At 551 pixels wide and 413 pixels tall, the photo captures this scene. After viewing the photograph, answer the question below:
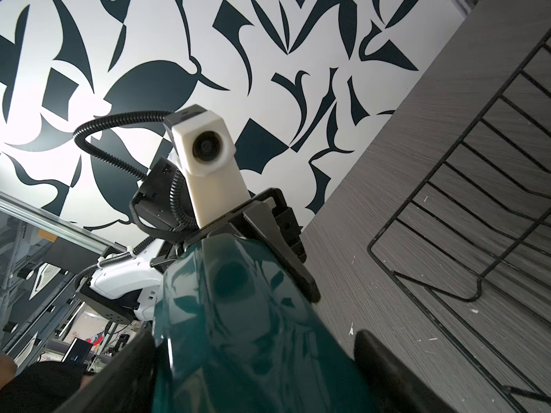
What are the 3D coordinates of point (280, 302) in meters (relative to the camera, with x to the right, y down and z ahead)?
(0.002, 0.036, 0.092)

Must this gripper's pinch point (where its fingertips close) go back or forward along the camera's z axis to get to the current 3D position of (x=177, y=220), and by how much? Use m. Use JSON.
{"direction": "forward", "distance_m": 0.127}

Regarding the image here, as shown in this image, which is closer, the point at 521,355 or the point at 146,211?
the point at 146,211

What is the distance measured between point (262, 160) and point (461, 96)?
439 millimetres

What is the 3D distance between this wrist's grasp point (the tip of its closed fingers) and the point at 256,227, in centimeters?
8.2

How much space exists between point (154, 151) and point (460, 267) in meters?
0.675

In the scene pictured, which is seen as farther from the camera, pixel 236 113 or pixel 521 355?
pixel 236 113

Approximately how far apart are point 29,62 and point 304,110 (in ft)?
2.189

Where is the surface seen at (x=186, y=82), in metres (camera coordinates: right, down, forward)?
(-0.223, -0.289, 0.558)

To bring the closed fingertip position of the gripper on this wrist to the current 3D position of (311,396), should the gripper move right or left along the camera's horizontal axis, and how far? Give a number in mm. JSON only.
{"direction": "right", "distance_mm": 20}

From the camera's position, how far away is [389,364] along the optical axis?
0.073 meters

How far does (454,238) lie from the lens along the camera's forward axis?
13.82 inches

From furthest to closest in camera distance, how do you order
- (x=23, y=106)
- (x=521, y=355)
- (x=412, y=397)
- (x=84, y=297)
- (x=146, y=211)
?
(x=23, y=106), (x=84, y=297), (x=521, y=355), (x=146, y=211), (x=412, y=397)

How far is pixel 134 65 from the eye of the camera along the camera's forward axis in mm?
526

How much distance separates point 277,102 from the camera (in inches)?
24.17

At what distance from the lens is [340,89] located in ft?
2.054

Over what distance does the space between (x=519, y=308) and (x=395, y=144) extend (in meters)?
0.357

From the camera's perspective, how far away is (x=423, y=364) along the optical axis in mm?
308

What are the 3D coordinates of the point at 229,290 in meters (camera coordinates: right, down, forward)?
(-0.019, 0.032, 0.093)

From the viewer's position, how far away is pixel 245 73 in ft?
1.878

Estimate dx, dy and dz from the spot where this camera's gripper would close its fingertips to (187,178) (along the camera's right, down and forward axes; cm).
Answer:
(-5.3, -7.0, 6.7)

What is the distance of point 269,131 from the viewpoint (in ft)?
2.099

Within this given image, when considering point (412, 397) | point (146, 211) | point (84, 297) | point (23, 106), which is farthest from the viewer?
point (23, 106)

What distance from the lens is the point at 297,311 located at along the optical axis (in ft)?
0.293

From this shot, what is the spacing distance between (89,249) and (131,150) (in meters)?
0.335

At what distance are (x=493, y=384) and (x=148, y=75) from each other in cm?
71.6

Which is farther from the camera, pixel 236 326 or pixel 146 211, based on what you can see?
pixel 146 211
